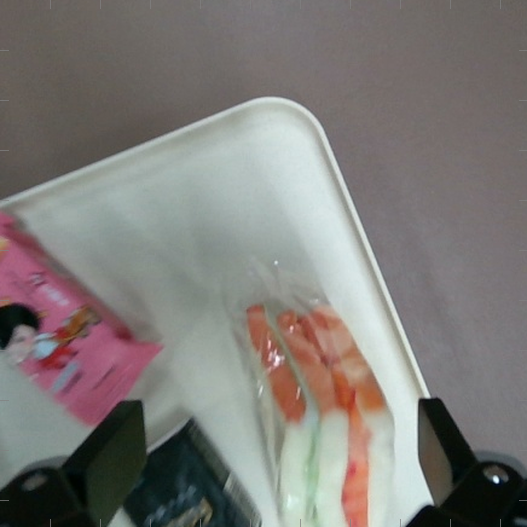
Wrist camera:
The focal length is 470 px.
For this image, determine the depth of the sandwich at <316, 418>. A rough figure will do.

~252 millimetres

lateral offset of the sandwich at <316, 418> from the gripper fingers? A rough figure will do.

right: 10 millimetres

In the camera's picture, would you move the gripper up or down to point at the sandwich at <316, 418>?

down

